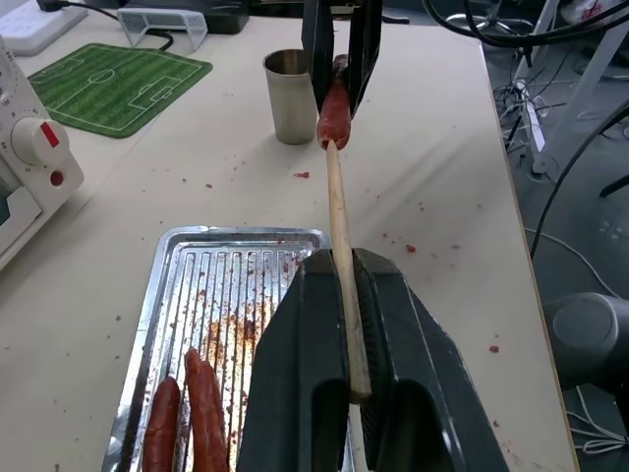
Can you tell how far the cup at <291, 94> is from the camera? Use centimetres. ~37cm
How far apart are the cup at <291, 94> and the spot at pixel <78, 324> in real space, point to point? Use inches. ~11in
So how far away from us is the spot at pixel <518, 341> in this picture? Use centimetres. ~26cm
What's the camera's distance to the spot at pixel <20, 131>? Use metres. ~0.27m
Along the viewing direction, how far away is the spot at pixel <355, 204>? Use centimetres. ~35cm
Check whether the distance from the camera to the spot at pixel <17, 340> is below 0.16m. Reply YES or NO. NO
